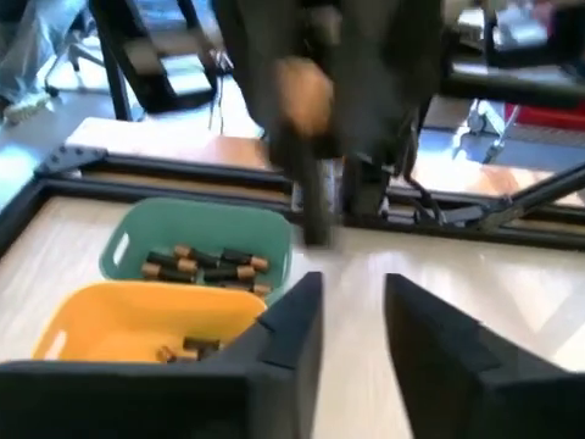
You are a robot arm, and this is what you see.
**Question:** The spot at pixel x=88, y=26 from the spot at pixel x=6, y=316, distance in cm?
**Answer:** 243.8 cm

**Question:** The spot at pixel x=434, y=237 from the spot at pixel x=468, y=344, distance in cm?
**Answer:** 42.7 cm

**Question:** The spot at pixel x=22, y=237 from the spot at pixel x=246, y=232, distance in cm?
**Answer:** 23.2 cm

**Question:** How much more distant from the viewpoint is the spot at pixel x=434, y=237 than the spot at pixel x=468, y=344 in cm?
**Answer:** 40.3 cm

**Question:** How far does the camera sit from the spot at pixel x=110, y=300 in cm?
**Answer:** 31.5 cm

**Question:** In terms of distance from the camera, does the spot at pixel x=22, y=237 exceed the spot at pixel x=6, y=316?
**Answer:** Yes

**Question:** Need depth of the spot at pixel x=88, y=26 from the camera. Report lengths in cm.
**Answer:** 227.4 cm

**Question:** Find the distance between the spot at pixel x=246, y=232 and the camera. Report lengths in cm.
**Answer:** 39.6 cm

